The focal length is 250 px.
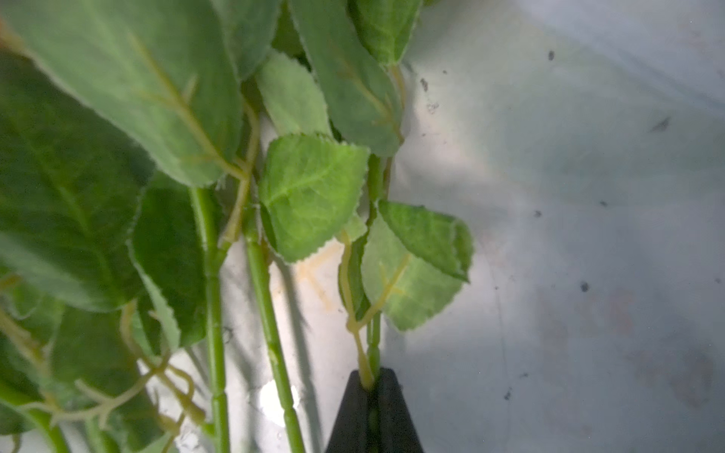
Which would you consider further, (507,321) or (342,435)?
(507,321)

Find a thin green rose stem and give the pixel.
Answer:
[375,337]

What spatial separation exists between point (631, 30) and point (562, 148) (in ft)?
0.160

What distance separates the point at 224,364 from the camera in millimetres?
89

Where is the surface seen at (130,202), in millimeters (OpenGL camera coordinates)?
(-63, 8, -68)

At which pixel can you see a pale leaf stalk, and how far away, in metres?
(363,359), 0.091 metres

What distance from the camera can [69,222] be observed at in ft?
0.197

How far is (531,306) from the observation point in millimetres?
96

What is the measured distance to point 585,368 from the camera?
0.096 m

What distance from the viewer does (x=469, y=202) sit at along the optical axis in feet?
0.319

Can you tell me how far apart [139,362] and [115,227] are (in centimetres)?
4.5

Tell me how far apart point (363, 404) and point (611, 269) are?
0.333 ft

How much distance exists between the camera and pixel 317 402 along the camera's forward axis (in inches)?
3.88

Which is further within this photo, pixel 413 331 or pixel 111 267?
pixel 413 331

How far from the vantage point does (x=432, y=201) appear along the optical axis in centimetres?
9.7

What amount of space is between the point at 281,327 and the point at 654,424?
145mm

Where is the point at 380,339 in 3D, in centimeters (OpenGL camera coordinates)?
(0.6, -3.7, -9.8)

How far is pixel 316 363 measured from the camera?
9.9 cm
